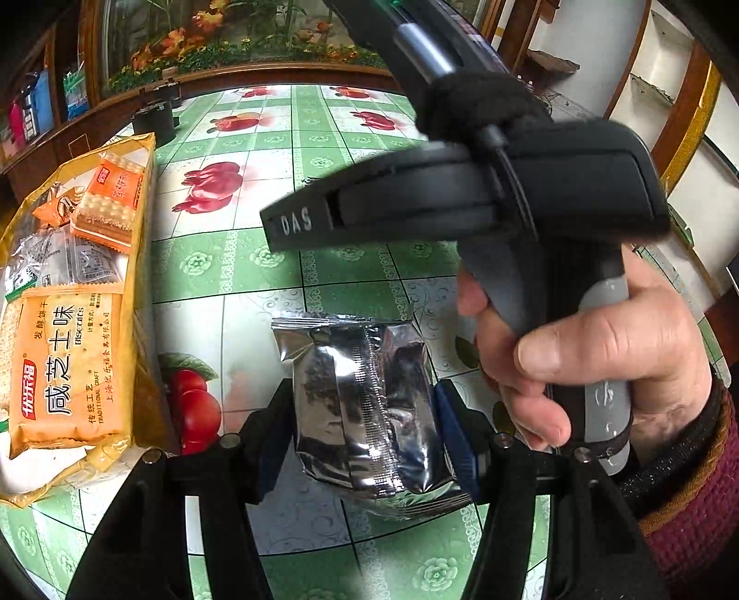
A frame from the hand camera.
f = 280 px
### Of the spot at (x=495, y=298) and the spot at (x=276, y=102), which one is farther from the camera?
The spot at (x=276, y=102).

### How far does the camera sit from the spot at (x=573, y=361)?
2.6 in.

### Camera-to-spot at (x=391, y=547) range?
3.6 in.

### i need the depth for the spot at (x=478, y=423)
3.3 in.

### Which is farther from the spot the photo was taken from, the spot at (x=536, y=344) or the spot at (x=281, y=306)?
The spot at (x=281, y=306).

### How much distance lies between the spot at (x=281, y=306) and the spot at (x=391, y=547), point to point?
5.3 in.

